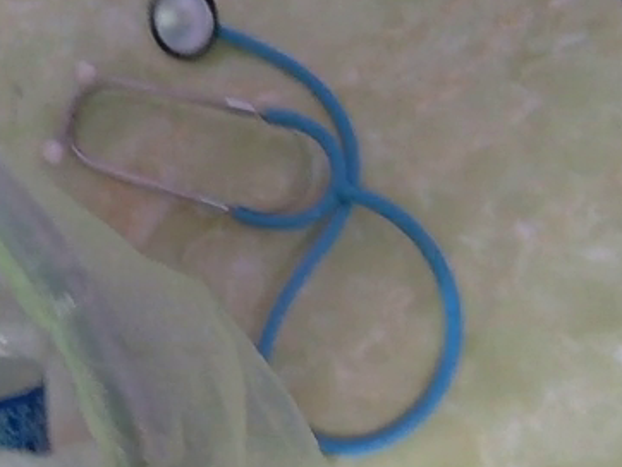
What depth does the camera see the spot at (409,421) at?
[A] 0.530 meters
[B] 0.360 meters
B
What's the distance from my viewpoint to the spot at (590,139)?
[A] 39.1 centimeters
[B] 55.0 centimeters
A
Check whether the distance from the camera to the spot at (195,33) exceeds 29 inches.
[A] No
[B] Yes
A
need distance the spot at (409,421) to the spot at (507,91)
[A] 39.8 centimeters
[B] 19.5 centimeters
B
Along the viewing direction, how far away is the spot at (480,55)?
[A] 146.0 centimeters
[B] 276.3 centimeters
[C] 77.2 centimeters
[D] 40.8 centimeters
D
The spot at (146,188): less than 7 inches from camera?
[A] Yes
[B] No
B
